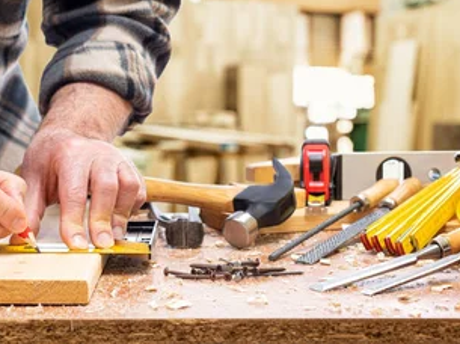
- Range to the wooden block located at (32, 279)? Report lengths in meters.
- Approximately 0.859 metres
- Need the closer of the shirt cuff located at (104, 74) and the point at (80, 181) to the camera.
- The point at (80, 181)
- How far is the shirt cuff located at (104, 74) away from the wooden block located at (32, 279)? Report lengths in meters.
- Approximately 0.365 metres
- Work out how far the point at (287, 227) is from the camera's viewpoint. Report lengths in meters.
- Approximately 1.156 metres
